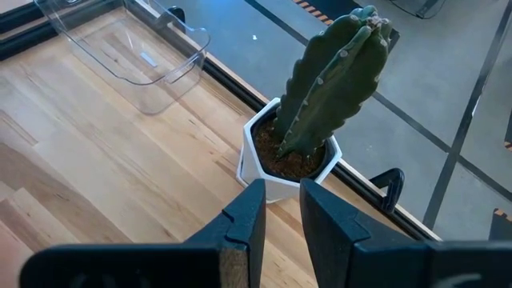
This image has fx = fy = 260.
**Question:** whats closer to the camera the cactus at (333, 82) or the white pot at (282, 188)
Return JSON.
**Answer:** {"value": "cactus"}

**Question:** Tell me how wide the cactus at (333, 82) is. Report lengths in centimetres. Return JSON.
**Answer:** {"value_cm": 6.7}

